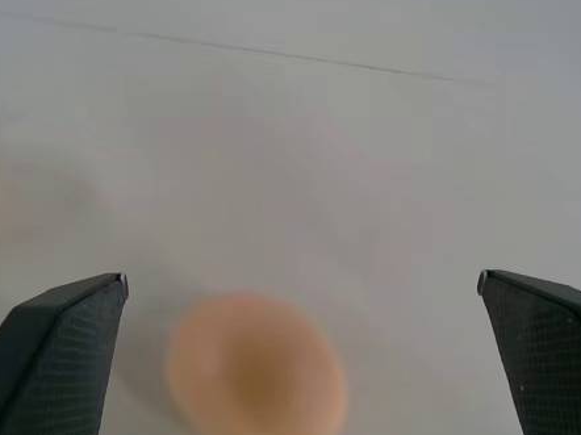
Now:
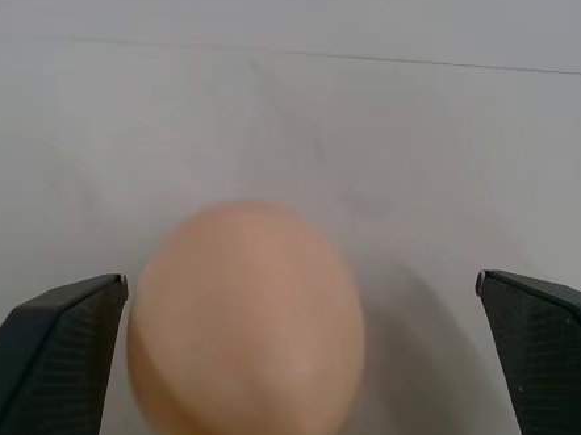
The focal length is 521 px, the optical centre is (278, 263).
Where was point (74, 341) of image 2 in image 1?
on the gripper
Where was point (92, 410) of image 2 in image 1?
on the gripper
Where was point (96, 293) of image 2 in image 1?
on the gripper
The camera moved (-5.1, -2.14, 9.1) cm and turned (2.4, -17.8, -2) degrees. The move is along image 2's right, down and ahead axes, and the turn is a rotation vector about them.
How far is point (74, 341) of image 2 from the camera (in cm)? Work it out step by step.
In image 1: it moves with the camera, so can't triangulate
Depth ≈ 7.3 cm
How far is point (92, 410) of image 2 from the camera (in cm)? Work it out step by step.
In image 1: it moves with the camera, so can't triangulate
Depth ≈ 7.6 cm
